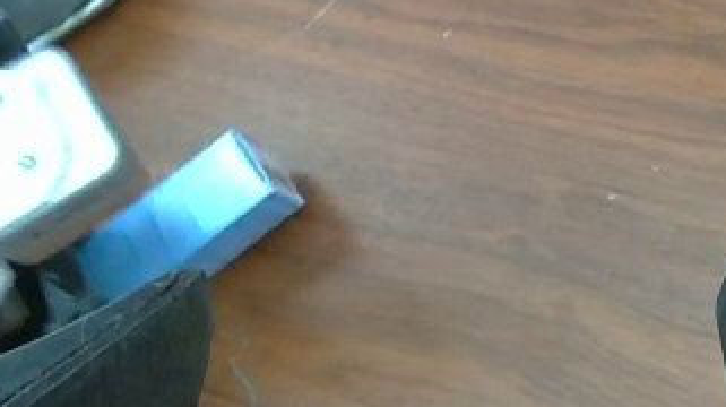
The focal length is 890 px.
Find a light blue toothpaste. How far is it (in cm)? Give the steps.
Location: (206, 206)
Edge pixels: (96, 298), (271, 165)
Apparent span = sqrt((271 - 96)**2 + (298 - 165)**2) = 220 px
True span ~ 8.4 cm
Depth = focal length * true span / apparent span = 890 * 8.4 / 220 = 34.0 cm
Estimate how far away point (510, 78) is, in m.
0.397
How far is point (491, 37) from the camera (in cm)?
40.3
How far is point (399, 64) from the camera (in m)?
0.408
